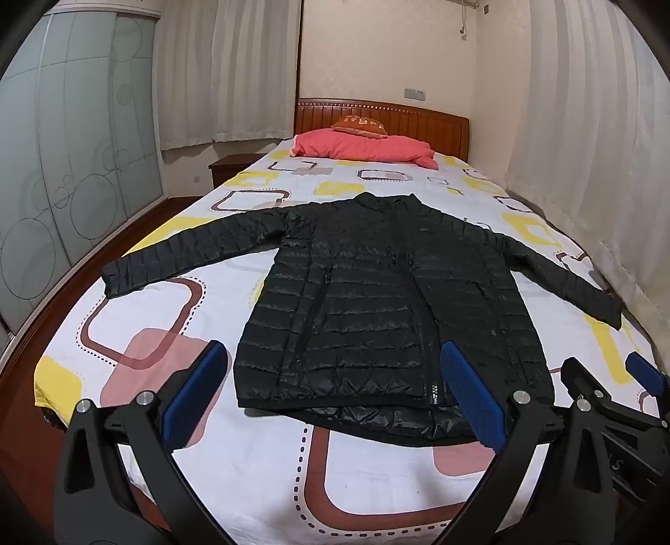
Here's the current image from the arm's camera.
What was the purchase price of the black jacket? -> The photo cannot tell.
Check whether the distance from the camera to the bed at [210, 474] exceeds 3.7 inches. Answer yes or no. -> Yes
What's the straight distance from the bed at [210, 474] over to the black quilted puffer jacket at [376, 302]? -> 12.7 inches
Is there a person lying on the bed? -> No, nobody is lying on the bed.
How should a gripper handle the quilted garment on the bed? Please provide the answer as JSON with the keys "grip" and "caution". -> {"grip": "Pinch a fold of the fabric gently", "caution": "Avoid snagging the zipper or tearing the thin material"}
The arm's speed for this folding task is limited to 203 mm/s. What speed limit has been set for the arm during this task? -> The arm's speed limit is 203 mm/s.
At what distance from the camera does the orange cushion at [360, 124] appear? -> 54.9 inches
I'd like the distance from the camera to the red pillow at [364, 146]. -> 53.7 inches
